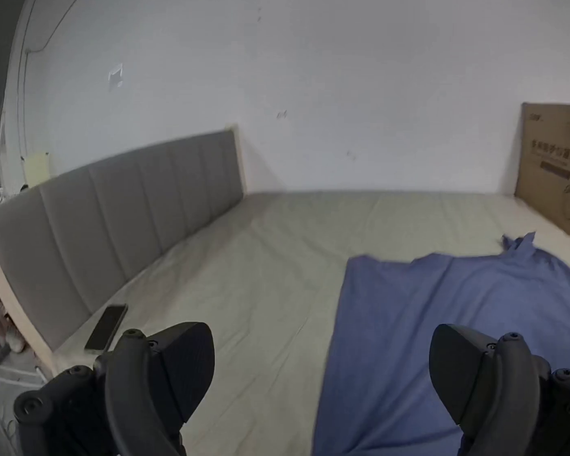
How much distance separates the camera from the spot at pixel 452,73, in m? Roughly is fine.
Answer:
About 0.70m from the camera.
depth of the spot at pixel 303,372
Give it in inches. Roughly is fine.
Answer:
It's roughly 12in from the lens.
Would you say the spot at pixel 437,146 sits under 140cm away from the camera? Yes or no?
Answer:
yes
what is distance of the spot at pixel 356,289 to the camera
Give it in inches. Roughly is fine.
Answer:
Depth: 18in.
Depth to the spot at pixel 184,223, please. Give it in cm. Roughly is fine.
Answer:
Maybe 83cm.
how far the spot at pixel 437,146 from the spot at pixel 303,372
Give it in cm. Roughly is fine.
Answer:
Looks like 108cm.
